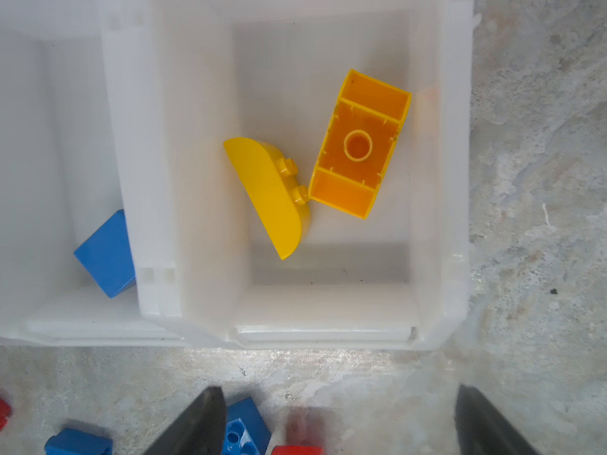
1. Someone wants to drag the yellow lego at [372, 104] to the blue cube at [105, 257]. Do they drag it right or left in the picture?
left
2. Is the yellow lego at [372, 104] narrow enough to fit in the gripper, which opens to 6.9 centimetres?
yes
3. Direction in the image for moving the yellow lego at [372, 104] to the blue cube at [105, 257]? Answer up or down.
down
